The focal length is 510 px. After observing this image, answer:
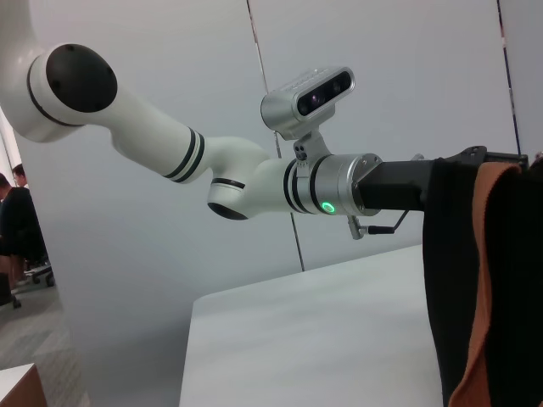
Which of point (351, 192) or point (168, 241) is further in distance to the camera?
point (168, 241)

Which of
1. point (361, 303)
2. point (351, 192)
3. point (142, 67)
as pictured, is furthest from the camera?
point (142, 67)

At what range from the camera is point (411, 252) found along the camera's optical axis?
0.866 meters

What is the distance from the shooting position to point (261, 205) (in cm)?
55.2

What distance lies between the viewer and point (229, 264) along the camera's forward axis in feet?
2.808

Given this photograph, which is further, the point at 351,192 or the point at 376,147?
the point at 376,147

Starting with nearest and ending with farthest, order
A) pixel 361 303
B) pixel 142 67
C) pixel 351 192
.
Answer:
1. pixel 351 192
2. pixel 361 303
3. pixel 142 67

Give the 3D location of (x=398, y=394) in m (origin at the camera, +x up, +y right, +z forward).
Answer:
(-0.167, 0.106, 0.455)

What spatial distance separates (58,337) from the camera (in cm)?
281.3

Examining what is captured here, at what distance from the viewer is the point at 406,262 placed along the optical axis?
32.20 inches

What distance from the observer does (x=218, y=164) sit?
565 mm

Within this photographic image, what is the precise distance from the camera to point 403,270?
78.2 centimetres

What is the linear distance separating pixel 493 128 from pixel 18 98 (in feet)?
2.379

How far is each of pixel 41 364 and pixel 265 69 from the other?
88.23 inches

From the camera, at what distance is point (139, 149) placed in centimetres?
51.2

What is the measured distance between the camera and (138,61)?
30.76 inches

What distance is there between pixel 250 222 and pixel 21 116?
17.17 inches

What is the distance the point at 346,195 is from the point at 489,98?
1.723 ft

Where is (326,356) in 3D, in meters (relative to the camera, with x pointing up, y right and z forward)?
(-0.163, 0.052, 0.552)

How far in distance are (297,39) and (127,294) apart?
49.1cm

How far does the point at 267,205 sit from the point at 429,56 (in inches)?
18.11

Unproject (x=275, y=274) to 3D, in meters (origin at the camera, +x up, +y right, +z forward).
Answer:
(-0.118, -0.004, 0.868)
